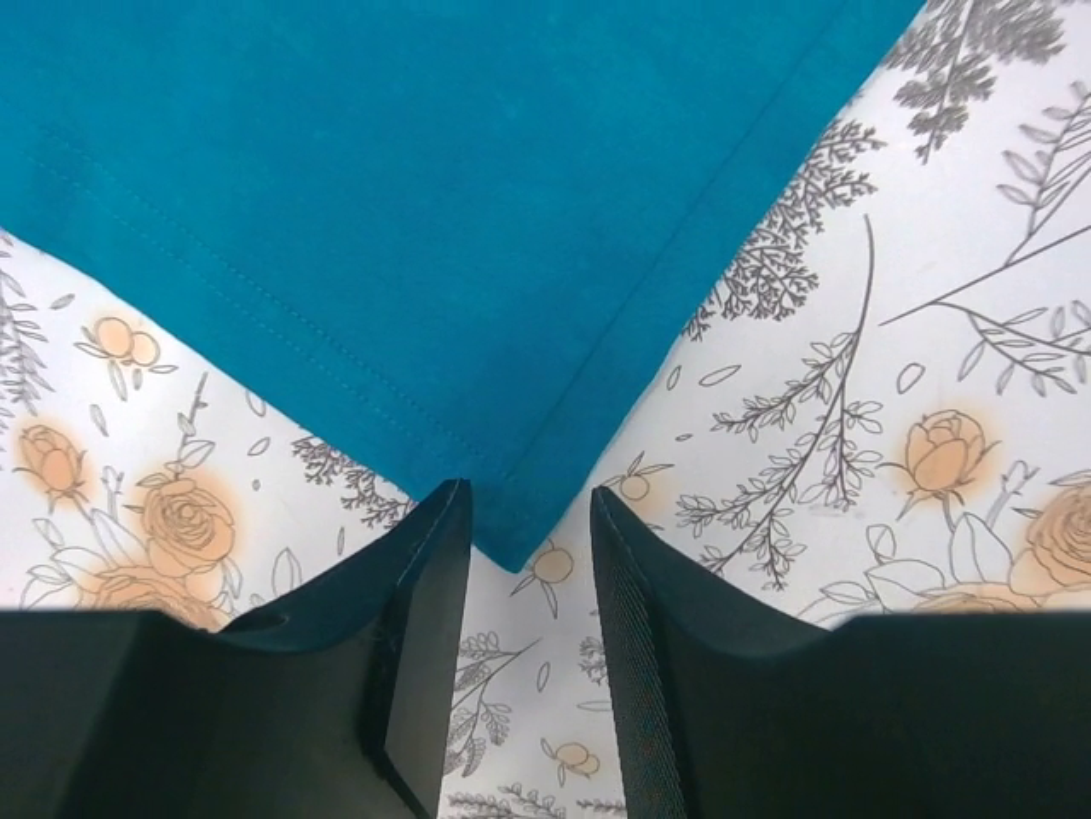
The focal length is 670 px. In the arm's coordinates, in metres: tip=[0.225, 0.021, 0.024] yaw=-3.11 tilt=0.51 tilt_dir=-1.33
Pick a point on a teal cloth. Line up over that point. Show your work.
Teal cloth: at (440, 222)
Going straight down, the gripper lands at: (531, 477)
Offset right in the picture: about -0.019 m
Offset up in the picture: about 0.058 m
Picture right, in the arm's axes = (cos(yaw), sin(yaw)) = (cos(-3.11), sin(-3.11)) = (-1.000, -0.032)
Picture up, in the arm's axes = (-sin(yaw), cos(yaw)) = (0.032, -1.000)
Move = offset right * picture right + offset up * picture up = -0.019 * (-1.000, -0.032) + 0.058 * (0.032, -1.000) = (0.021, -0.057) m
Target = tip + move = (0.225, 0.021) + (0.021, -0.057) = (0.246, -0.036) m
Distance to move = sqrt(0.021^2 + (-0.057)^2) = 0.061 m
Already lined up (within 0.02 m)? 0.061 >= 0.02, so no
